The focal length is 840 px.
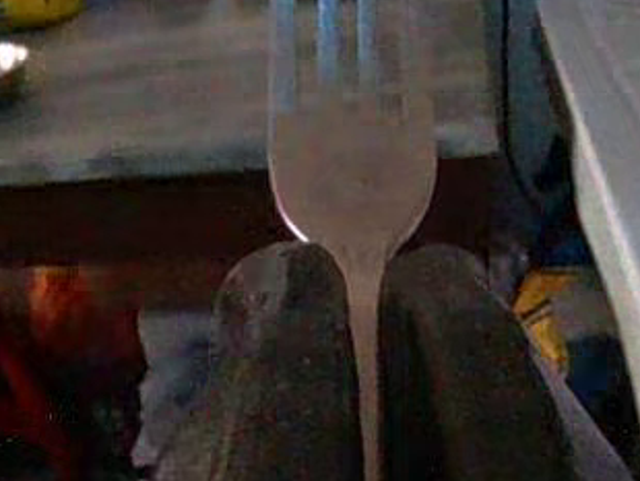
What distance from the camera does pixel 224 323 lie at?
8.6 centimetres

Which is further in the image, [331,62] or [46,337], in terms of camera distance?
[46,337]

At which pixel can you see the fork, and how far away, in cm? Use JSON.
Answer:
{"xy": [354, 172], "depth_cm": 11.7}

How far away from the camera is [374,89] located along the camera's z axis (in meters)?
0.128

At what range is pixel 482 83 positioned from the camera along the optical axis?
0.523m

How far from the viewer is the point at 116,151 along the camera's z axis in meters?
0.502

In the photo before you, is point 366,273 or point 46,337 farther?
point 46,337

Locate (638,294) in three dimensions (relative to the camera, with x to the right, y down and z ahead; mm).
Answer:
(112, 19, 303)

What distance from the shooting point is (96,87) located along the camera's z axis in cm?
63.4

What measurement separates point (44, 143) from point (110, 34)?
30.6 centimetres

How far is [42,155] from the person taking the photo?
516 millimetres

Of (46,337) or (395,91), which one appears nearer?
(395,91)

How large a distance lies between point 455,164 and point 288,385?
1.352ft

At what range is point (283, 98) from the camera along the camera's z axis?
0.129m

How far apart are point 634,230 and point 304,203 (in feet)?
0.844

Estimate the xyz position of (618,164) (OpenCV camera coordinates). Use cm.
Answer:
(13.8, -3.6, 40.0)

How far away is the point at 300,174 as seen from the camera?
0.118 m

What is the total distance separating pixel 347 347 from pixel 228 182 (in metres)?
0.428
